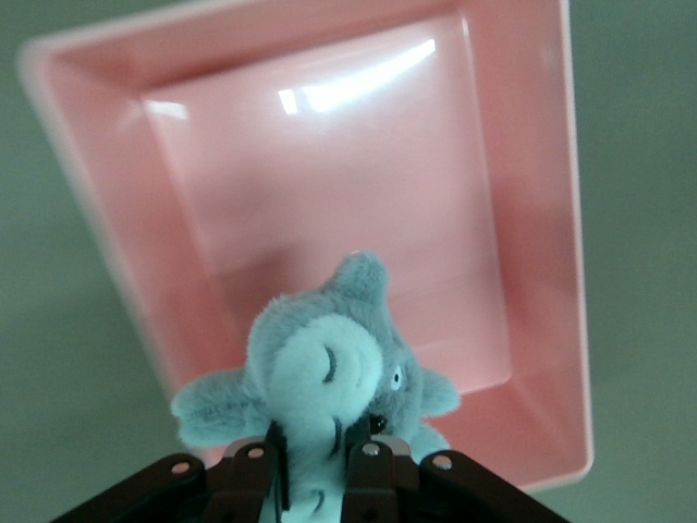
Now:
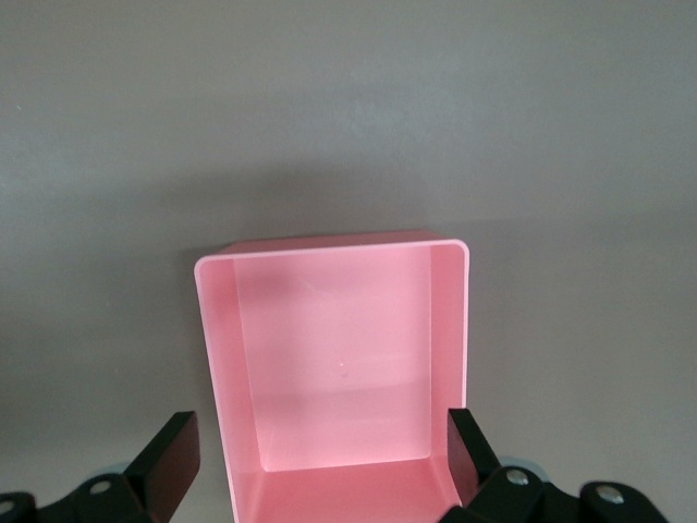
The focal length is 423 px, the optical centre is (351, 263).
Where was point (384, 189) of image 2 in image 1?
out of view
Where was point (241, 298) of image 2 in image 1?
[179, 180]
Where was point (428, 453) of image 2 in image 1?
[508, 375]
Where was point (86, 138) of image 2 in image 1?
out of view
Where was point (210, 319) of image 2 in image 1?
[100, 189]
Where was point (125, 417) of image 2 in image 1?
[58, 400]
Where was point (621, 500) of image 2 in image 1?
on the gripper
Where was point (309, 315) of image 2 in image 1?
[294, 191]
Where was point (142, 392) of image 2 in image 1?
[70, 359]
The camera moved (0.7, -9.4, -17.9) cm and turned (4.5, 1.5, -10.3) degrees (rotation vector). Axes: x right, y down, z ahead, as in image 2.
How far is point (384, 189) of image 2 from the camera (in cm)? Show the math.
Same point in image 1: out of view, so can't triangulate
Depth ≈ 44.6 cm
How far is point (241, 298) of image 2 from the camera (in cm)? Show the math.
Same point in image 1: (179, 180)
Lens distortion: small
With the camera's turn undone = (179, 180) rotated by (-4.5, -1.5, 10.3) degrees = (183, 183)
Parallax in y = 183 - 298 = -115 px
Pixels from centre = 183 - 263 = -80 px
Depth = (focal length · move down - pixels from centre · move ahead) / parallax = (423 · (-9.4) - (-80) · (-17.9)) / (-115) = (-3976.2 - 1432) / (-115) = -5408.2 / (-115) = 47.0 cm
